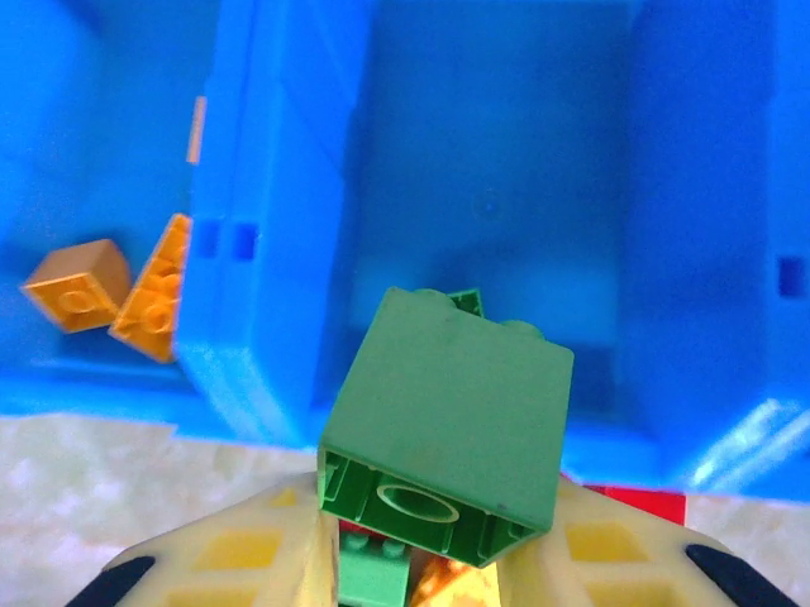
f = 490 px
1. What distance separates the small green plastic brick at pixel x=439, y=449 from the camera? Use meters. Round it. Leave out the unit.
0.07
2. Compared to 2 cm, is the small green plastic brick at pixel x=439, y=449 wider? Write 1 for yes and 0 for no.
1
